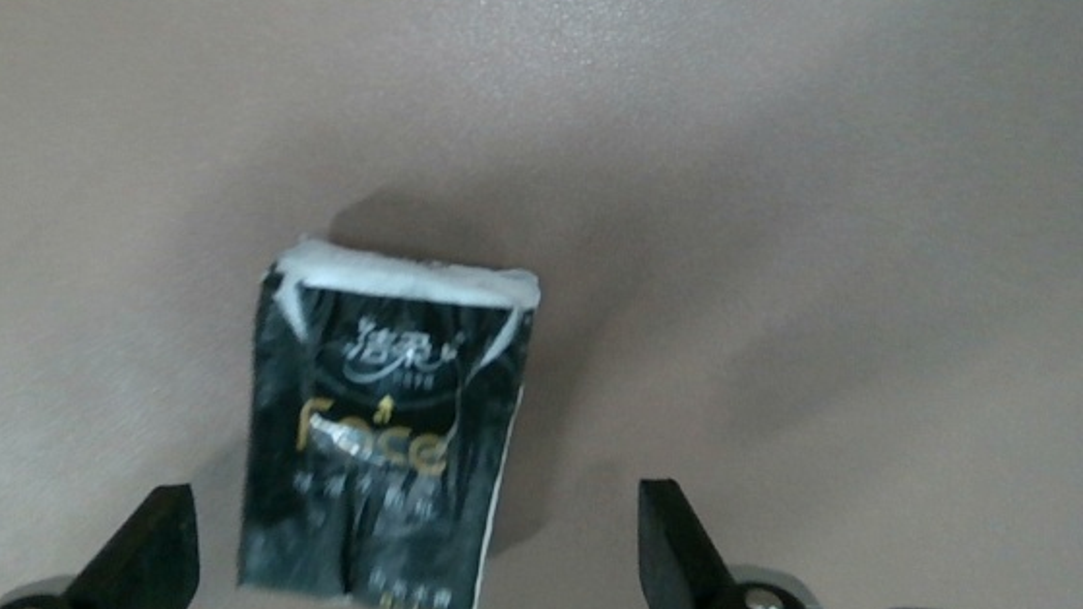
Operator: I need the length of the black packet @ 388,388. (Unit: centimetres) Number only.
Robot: 7.3
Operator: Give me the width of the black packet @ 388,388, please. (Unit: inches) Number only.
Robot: 2.0
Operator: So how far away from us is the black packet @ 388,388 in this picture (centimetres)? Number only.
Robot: 15.0
